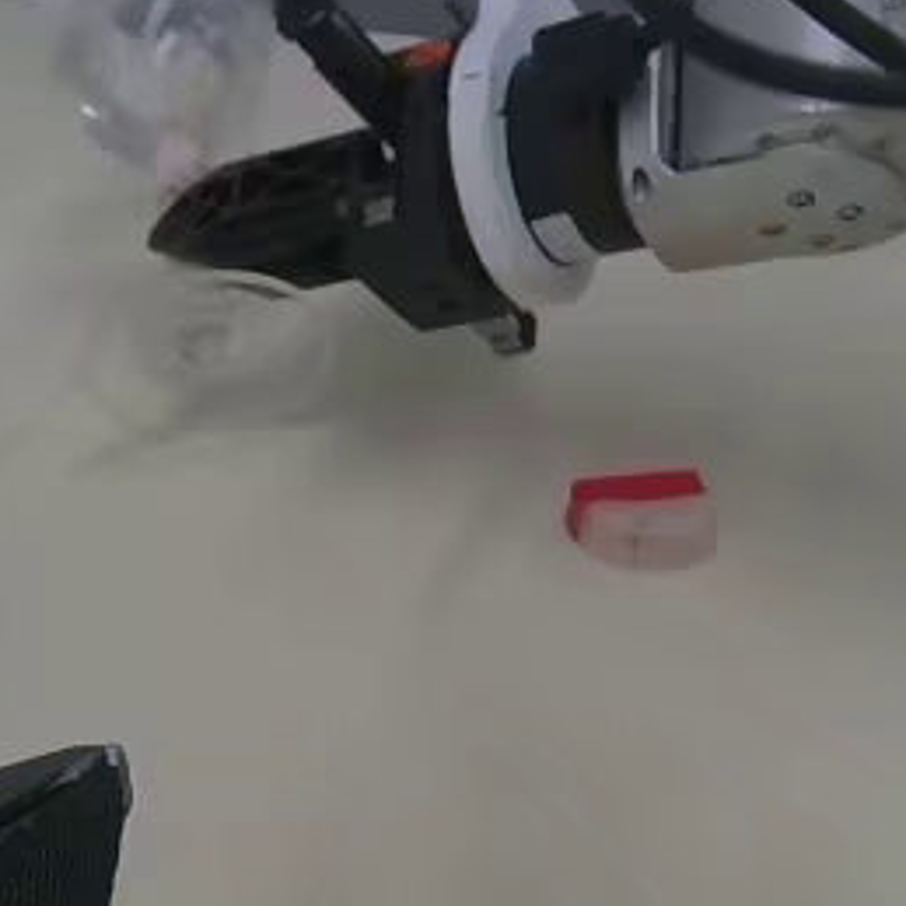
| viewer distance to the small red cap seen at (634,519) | 34.5 centimeters. |
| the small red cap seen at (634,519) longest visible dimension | 3.9 centimeters. |
